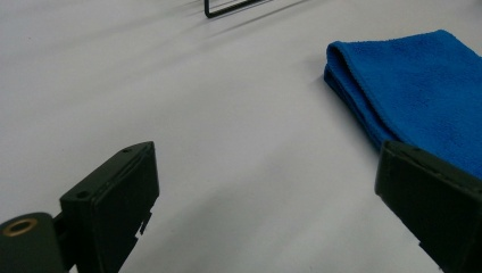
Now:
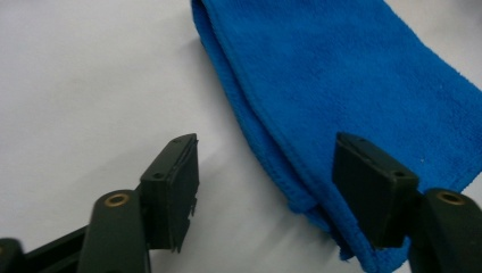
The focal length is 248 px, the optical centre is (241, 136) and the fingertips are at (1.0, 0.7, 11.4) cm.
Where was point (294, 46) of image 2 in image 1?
[401, 81]
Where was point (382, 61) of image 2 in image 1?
[476, 94]
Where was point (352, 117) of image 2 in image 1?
[464, 135]
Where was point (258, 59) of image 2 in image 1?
[381, 91]
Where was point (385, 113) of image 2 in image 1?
out of view
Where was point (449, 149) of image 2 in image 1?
out of view
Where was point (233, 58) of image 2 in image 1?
[366, 89]
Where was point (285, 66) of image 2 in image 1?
[398, 96]
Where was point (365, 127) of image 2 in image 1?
[477, 144]
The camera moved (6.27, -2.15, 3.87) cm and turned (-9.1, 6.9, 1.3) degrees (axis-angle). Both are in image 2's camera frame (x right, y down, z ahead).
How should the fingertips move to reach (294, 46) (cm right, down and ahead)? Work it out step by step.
Same point in image 1: (401, 81)
Lens distortion: small
With the camera's turn undone = (401, 81) rotated by (9.1, -6.9, -1.3) degrees = (366, 40)
Shift in x = 366 - 294 = 72 px
Pixels from centre = 366 - 241 = 125 px
Depth = (focal length · move right - pixels from centre · move ahead) / shift = (248 · 6.27 - 125 · 3.87) / 72 = (1554.96 - 483.75) / 72 = 1071.21 / 72 = 14.9 cm
Right of the camera = (x - centre x) · depth / focal length = (294 - 241) · 14.9 / 248 = 3.2 cm
Down from the camera = (y - centre y) · depth / focal length = (46 - 136) · 14.9 / 248 = -5.4 cm
Offset = (right, down, depth) - fingertips = (3.2, -5.4, 14.9) - (1.0, 0.7, 11.4) = (2.2, -6.1, 3.5) cm
Between the fingers? no
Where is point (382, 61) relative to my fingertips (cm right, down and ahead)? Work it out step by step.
Same point in image 1: (476, 94)
Lens distortion: small
With the camera's turn undone = (476, 94) rotated by (9.1, -6.9, -1.3) degrees = (431, 54)
Shift in x = 431 - 382 = 49 px
Pixels from centre = 431 - 241 = 190 px
Depth = (focal length · move right - pixels from centre · move ahead) / shift = (248 · 6.27 - 190 · 3.87) / 49 = (1554.96 - 735.3) / 49 = 819.66 / 49 = 16.7 cm
Right of the camera ≈ 9.7 cm
Down from the camera ≈ -5.1 cm
Offset = (right, down, depth) - fingertips = (9.7, -5.1, 16.7) - (1.0, 0.7, 11.4) = (8.7, -5.8, 5.3) cm
Between the fingers? no
